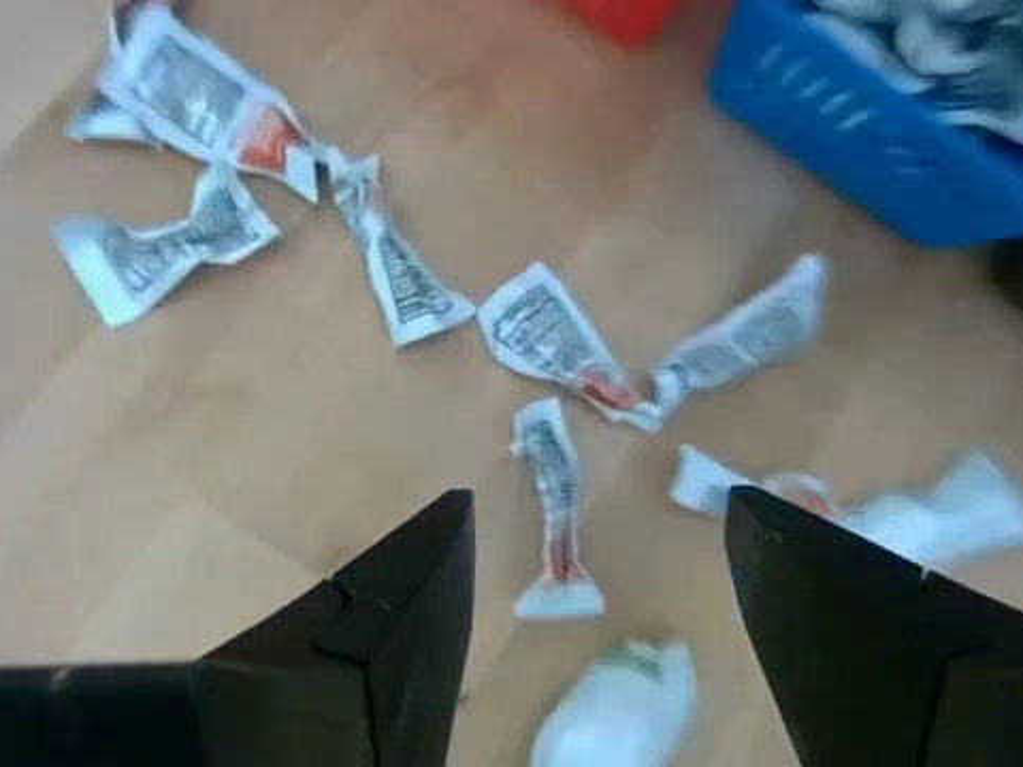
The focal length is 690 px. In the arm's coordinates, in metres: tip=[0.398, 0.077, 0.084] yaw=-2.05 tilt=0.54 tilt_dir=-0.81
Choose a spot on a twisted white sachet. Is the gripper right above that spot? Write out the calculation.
Twisted white sachet: pixel (553, 518)
Where the gripper would land: (510, 508)
Error right in the picture ≈ 0.012 m
Error up in the picture ≈ -0.003 m
Picture right, in the arm's axes = (cos(yaw), sin(yaw)) = (cos(-2.05), sin(-2.05)) = (-0.461, -0.887)
Picture up, in the arm's axes = (-sin(yaw), cos(yaw)) = (0.887, -0.461)
Move = error right × picture right + error up × picture up = 0.012 × (-0.461, -0.887) + (-0.003) × (0.887, -0.461) = (-0.008, -0.009) m
Goal = tip + move = (0.398, 0.077) + (-0.008, -0.009) = (0.390, 0.068) m
Length of the move = √((-0.008)² + (-0.009)²) = 0.012 m
Lined up (within 0.02 m)? 0.012 < 0.02, so yes
